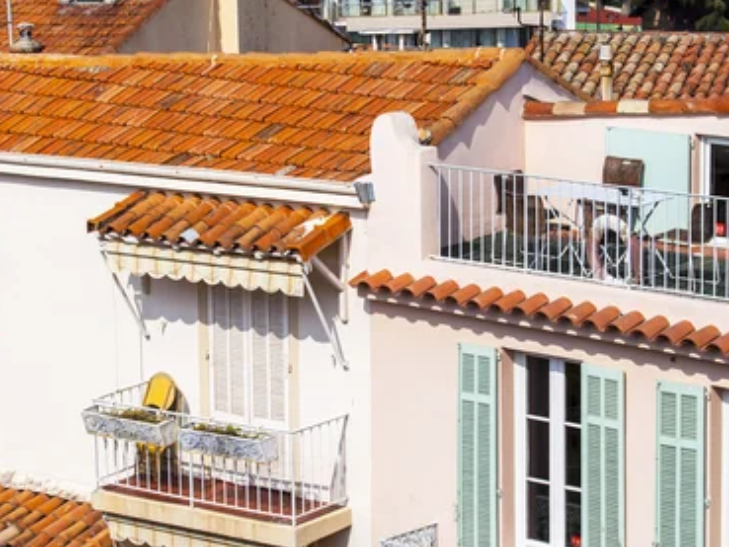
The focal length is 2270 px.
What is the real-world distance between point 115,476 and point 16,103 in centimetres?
432

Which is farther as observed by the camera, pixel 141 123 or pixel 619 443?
pixel 141 123

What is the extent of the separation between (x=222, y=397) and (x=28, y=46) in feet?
20.9

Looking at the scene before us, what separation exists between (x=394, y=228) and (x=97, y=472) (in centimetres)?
429

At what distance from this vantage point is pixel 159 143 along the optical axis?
71.8ft

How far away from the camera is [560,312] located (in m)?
18.0

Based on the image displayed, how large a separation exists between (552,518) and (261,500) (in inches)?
120

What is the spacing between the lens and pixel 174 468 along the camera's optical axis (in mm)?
21369

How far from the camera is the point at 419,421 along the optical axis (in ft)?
64.6

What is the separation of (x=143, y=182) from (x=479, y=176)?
132 inches

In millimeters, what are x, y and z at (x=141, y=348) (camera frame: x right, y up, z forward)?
(-2148, -723, 21983)

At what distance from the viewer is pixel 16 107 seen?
77.1 ft

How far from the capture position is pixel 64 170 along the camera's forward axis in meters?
22.0

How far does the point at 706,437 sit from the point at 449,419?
278cm

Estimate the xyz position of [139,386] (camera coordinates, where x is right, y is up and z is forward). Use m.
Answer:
(-2.15, -1.08, 21.79)

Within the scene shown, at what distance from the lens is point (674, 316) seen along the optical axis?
57.6 feet

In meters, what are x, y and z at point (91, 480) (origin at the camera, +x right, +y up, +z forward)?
(-2.67, -2.03, 22.37)

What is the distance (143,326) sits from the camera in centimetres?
2192

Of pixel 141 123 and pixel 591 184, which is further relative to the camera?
pixel 141 123

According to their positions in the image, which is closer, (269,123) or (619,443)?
(619,443)

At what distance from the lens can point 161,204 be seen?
2106 centimetres
